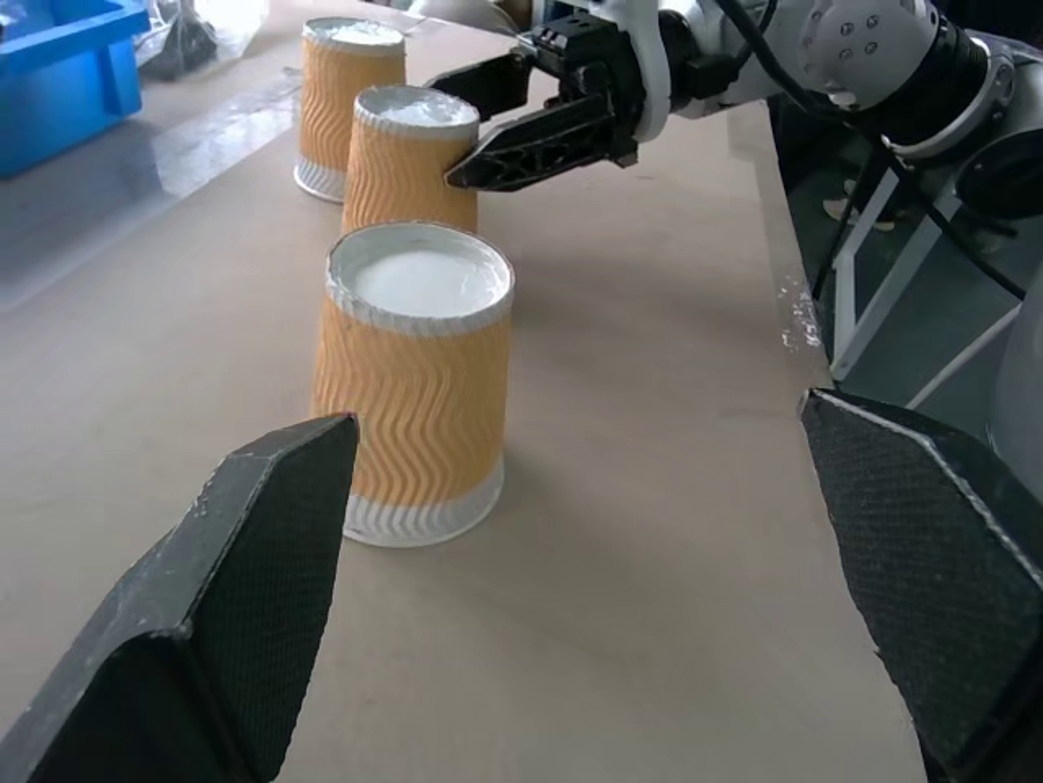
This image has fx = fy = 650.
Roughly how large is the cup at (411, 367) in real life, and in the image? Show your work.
Real size ≈ 10.4 cm
Opposite edges: (402, 545), (419, 222)
Size in the image = √((419 - 402)² + (545 - 222)²) = 323 px
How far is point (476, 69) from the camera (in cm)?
32.3
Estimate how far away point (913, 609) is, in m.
0.074
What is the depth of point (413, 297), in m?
0.184
